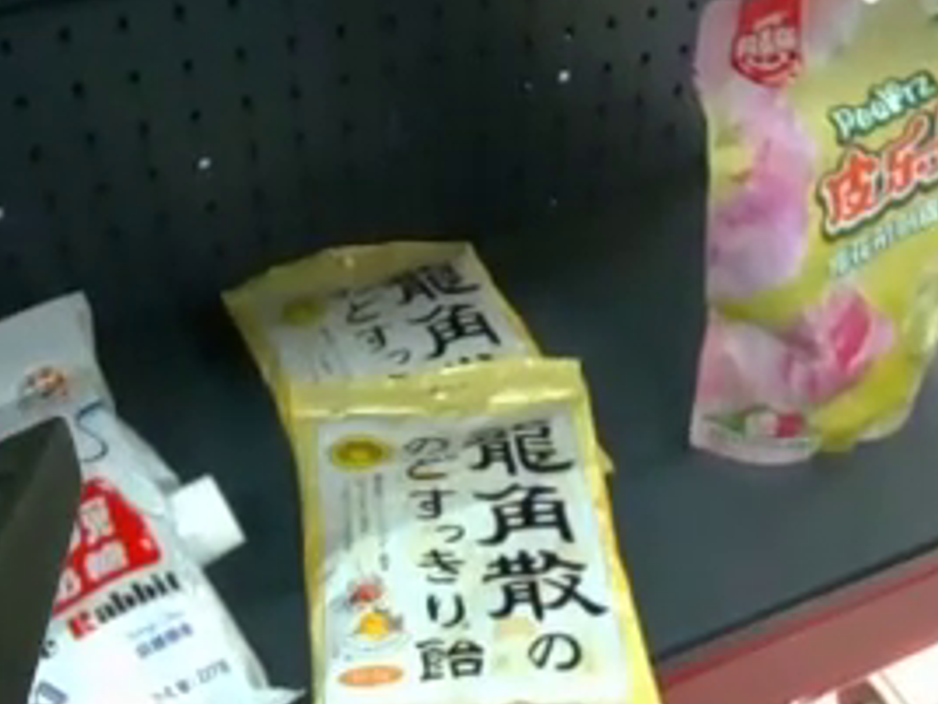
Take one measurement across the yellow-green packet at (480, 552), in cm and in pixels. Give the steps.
Real span ≈ 12.4 cm
Opposite edges: (304, 575), (613, 535)
Span in the image = √((613 − 304)² + (575 − 535)²) = 312 px
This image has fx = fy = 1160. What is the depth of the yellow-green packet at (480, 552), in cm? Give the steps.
Distance = focal length × real span / span in the image = 1160 × 12.4 / 312 = 46.1 cm
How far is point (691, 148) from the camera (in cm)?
66.2
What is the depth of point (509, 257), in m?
0.622
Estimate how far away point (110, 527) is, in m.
0.434
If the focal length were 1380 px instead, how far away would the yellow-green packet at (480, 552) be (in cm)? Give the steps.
Distance = focal length × real span / span in the image = 1380 × 12.4 / 312 = 54.8 cm
